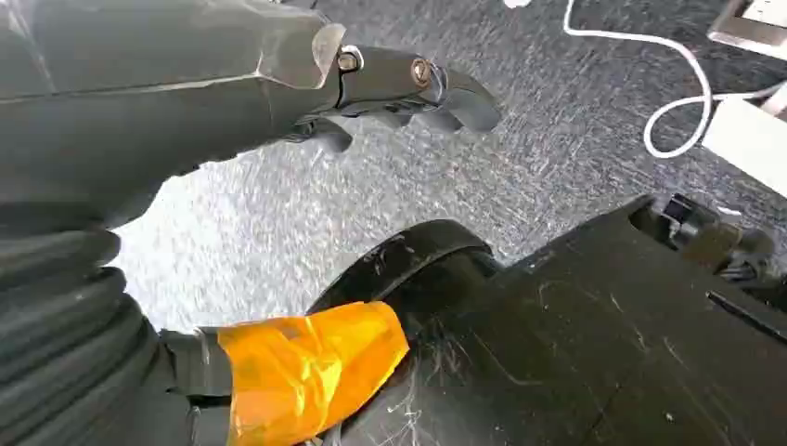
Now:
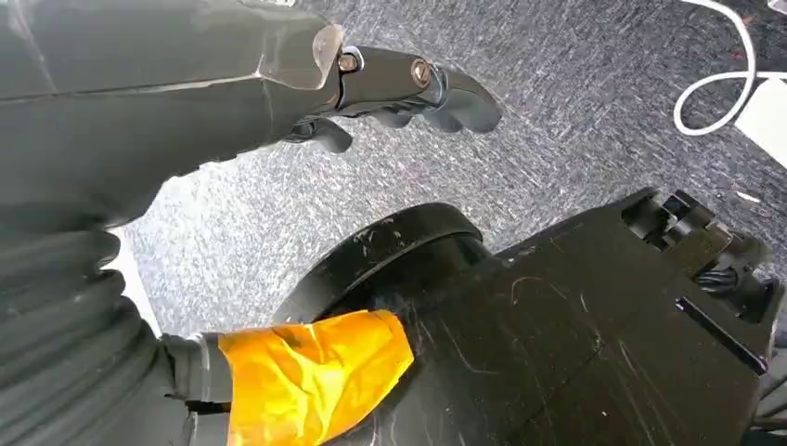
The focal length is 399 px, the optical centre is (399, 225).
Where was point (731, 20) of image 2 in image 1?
[680, 53]
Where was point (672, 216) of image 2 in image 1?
[674, 222]
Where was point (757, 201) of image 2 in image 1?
[739, 214]
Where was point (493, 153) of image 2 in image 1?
[477, 195]
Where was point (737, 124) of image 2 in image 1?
[704, 144]
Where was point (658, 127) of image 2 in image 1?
[632, 154]
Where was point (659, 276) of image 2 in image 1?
[682, 273]
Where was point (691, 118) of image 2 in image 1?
[661, 142]
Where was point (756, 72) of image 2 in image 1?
[712, 96]
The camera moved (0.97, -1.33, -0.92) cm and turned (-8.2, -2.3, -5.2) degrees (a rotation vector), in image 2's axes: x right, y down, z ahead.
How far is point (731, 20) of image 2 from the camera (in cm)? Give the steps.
Same point in image 1: (680, 53)
Lens distortion: small
Without the rotation = (680, 53) rotated by (8.2, 2.3, 5.2) degrees = (746, 4)
Disparity in y = 4 - 20 = -16 px
Pixels from centre = 4 - 225 = -221 px
Depth = (focal length × move down - pixels from centre × move ahead) / disparity = (399 × (-1.33) - (-221) × (-0.92)) / (-16) = (-530.67 - 203.32) / (-16) = -733.99 / (-16) = 45.9 cm
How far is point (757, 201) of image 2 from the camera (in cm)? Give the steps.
Same point in image 1: (739, 214)
Lens distortion: small
Without the rotation = (739, 214) rotated by (8.2, 2.3, 5.2) degrees = (773, 188)
Disparity in x = 773 - 757 = 16 px
Pixels from centre = 773 - 399 = 374 px
Depth = (focal length × move right - pixels from centre × move ahead) / disparity = (399 × 0.97 - 374 × (-0.92)) / 16 = (387.03 - (-344.08)) / 16 = 731.11 / 16 = 45.7 cm
